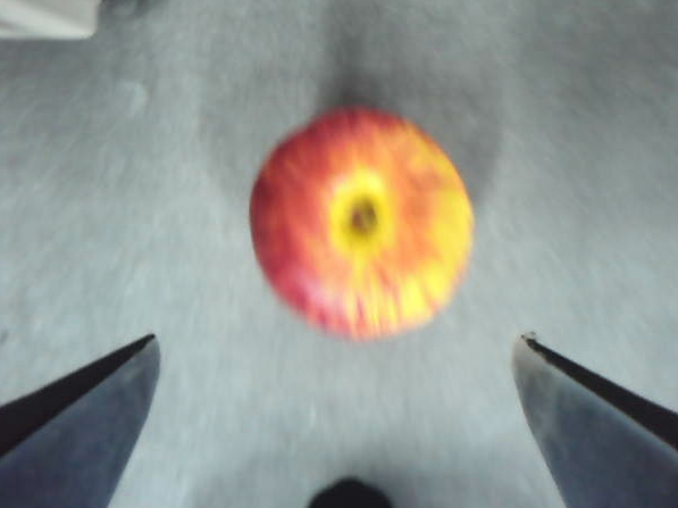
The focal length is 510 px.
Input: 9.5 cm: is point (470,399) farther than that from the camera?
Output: yep
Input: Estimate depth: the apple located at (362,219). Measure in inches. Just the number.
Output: 6.1
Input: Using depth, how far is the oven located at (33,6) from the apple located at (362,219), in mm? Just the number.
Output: 126
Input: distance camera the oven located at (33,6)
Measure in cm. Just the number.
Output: 16.4
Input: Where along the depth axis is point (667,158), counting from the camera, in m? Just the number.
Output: 0.197
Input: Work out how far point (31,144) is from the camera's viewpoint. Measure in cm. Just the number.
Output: 23.1
